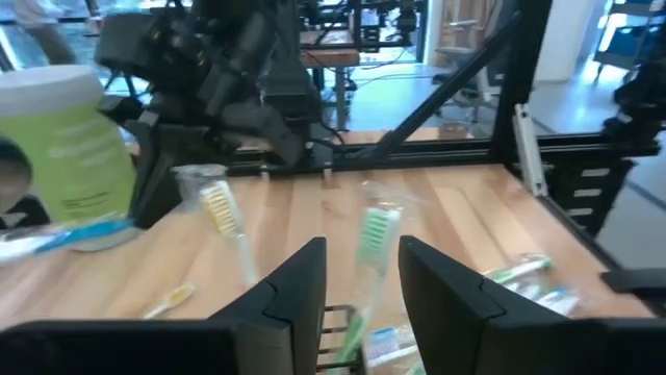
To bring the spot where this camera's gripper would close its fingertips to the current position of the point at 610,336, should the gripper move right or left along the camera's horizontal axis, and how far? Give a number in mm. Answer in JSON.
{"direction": "right", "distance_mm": 19}

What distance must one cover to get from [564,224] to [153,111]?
49.2 cm

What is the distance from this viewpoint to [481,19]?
364.3 cm

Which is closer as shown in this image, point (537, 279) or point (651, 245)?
point (537, 279)

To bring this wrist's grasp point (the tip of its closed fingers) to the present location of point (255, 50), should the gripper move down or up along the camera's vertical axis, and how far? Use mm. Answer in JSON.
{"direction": "up", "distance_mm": 133}

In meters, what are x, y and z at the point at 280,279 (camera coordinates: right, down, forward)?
(-0.012, 0.019, 0.074)

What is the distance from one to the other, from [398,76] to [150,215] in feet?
13.35

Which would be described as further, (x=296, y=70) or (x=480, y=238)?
(x=296, y=70)

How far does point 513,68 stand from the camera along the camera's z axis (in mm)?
521

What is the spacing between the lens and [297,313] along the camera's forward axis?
2.40 inches

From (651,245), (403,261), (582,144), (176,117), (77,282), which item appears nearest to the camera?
(403,261)

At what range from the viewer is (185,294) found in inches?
13.90

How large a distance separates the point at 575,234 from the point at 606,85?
4.32 metres

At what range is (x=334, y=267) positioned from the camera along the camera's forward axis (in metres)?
0.39

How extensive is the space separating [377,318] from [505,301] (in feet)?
0.94

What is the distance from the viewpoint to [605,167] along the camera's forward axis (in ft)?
1.94

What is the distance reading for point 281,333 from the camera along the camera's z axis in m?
0.05

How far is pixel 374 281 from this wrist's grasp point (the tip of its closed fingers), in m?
0.06

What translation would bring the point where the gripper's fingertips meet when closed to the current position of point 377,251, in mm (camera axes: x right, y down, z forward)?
(9, 8, 42)

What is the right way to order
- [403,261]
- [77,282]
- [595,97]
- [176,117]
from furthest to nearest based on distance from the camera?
1. [595,97]
2. [77,282]
3. [176,117]
4. [403,261]

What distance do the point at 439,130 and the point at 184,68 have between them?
0.56m

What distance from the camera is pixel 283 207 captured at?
1.658ft

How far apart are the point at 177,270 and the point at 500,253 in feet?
1.26

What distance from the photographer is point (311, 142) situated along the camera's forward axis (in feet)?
1.92

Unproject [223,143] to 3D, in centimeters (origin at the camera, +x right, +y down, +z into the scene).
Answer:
(-8.5, -3.6, 25.5)

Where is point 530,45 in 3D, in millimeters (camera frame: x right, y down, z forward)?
(292, -217, 499)

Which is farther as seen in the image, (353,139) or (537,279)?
(353,139)
